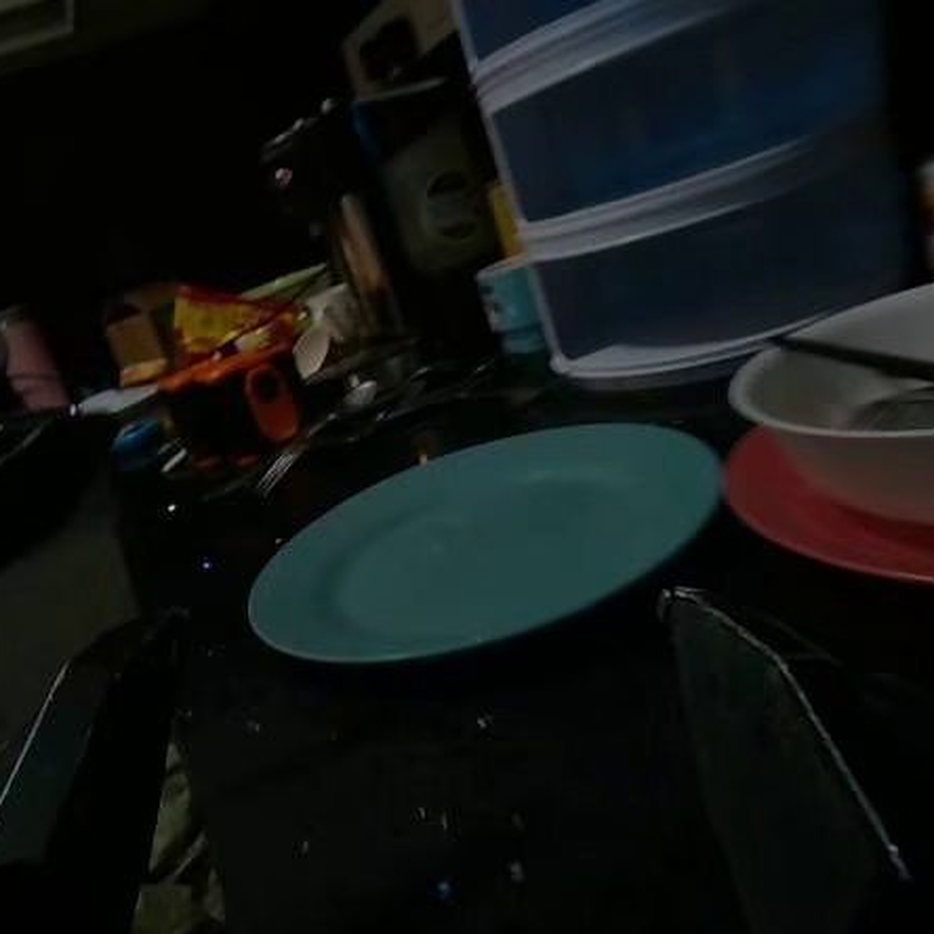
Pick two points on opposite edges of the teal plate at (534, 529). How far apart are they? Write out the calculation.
Actual size ≈ 20.3 cm
Edge pixels: (250, 618), (718, 472)
Apparent size = √((718 - 250)² + (618 - 472)²) = 490 px
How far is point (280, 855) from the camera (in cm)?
24.4
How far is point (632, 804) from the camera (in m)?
0.214
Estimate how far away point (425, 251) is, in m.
0.810
